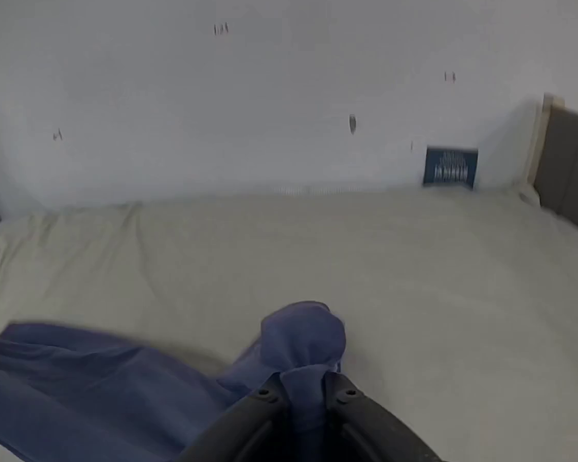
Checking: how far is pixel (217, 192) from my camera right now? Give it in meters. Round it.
Somewhere near 0.87 meters.

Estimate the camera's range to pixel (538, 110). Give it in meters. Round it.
Estimated at 0.63 meters.

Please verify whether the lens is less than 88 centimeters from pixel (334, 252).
Yes.

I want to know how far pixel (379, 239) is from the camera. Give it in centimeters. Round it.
I'd estimate 54 centimeters.

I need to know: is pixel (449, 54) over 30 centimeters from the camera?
Yes.

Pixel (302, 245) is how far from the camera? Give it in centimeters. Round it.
Depth: 54 centimeters.

